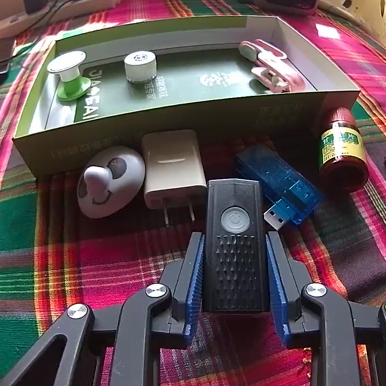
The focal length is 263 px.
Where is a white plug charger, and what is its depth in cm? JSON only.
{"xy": [173, 168], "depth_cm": 13.4}
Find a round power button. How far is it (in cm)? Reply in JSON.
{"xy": [235, 219], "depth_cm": 11.7}
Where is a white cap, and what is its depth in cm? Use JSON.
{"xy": [140, 65], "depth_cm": 19.3}
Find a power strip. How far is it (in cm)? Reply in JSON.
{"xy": [54, 10], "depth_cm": 30.5}
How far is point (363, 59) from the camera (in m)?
0.314
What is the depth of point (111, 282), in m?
0.110
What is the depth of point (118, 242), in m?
0.124
